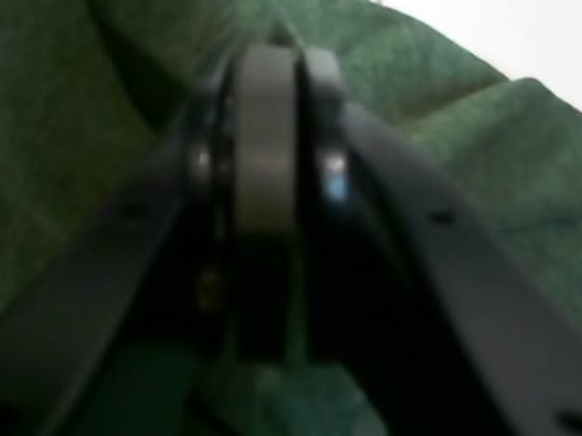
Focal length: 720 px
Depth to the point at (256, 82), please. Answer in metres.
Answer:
About 0.100 metres from the camera.
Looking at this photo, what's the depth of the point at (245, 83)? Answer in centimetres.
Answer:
The depth is 10.0 centimetres.
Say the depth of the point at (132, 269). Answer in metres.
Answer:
I'd estimate 0.075 metres.
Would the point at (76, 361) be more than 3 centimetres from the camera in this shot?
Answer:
yes
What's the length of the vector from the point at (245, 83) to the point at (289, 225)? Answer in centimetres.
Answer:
roughly 2.2 centimetres
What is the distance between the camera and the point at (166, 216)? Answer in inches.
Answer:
3.3 inches, roughly.
